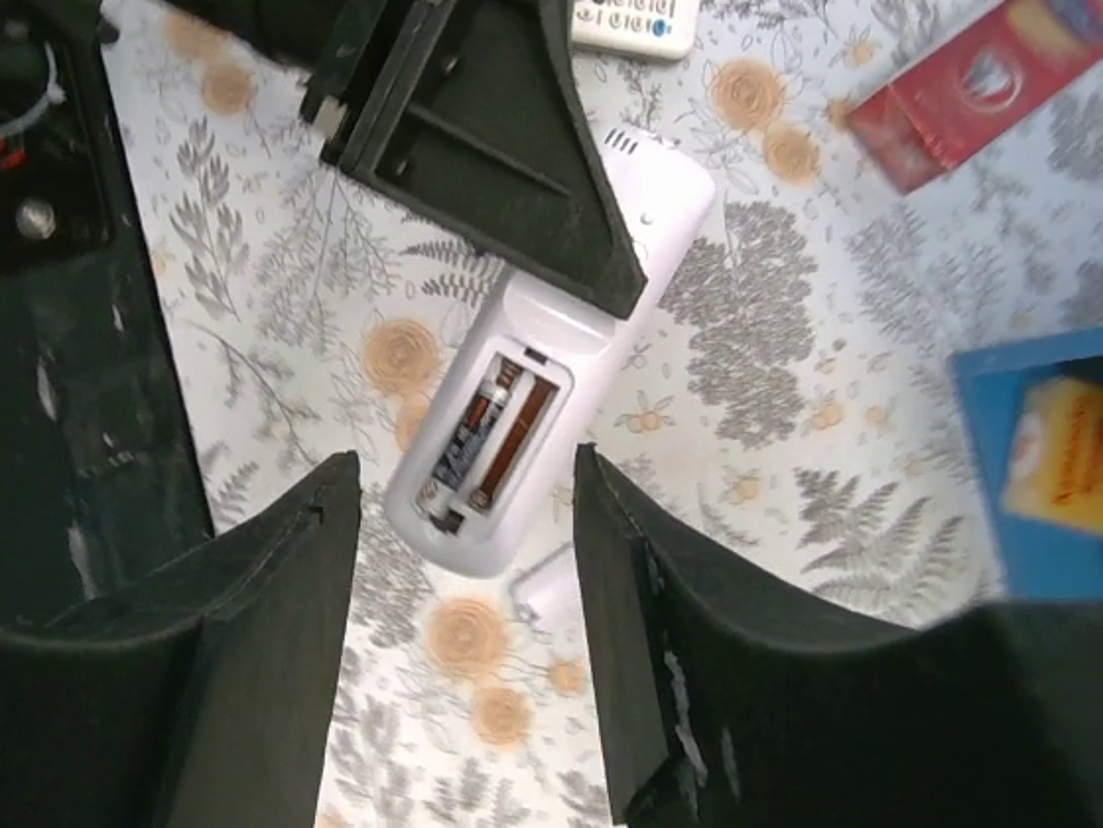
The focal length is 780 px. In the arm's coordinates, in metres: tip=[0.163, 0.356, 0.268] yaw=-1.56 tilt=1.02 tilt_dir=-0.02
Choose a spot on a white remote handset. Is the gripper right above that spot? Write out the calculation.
White remote handset: at (540, 357)
Spot straight below the gripper: (458, 471)
Offset right in the picture ≈ 0.023 m
Offset up in the picture ≈ 0.032 m
Picture right, in the arm's axes = (cos(yaw), sin(yaw)) = (cos(-1.56), sin(-1.56)) = (0.011, -1.000)
Picture up, in the arm's axes = (-sin(yaw), cos(yaw)) = (1.000, 0.011)
Move = offset right × picture right + offset up × picture up = 0.023 × (0.011, -1.000) + 0.032 × (1.000, 0.011) = (0.032, -0.023) m
New position = tip + move = (0.163, 0.356) + (0.032, -0.023) = (0.195, 0.333) m
Length of the move = √(0.032² + (-0.023)²) = 0.039 m
Lined up (within 0.02 m)? 0.039 ≥ 0.02, so no
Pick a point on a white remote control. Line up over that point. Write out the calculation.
White remote control: at (637, 8)
Spot straight below the gripper: (458, 471)
Offset right in the picture ≈ 0.096 m
Offset up in the picture ≈ 0.240 m
Picture right, in the arm's axes = (cos(yaw), sin(yaw)) = (cos(-1.56), sin(-1.56)) = (0.011, -1.000)
Picture up, in the arm's axes = (-sin(yaw), cos(yaw)) = (1.000, 0.011)
Move = offset right × picture right + offset up × picture up = 0.096 × (0.011, -1.000) + 0.240 × (1.000, 0.011) = (0.241, -0.093) m
New position = tip + move = (0.163, 0.356) + (0.241, -0.093) = (0.404, 0.263) m
Length of the move = √(0.241² + (-0.093)²) = 0.258 m
Already lined up (within 0.02 m)? 0.258 ≥ 0.02, so no
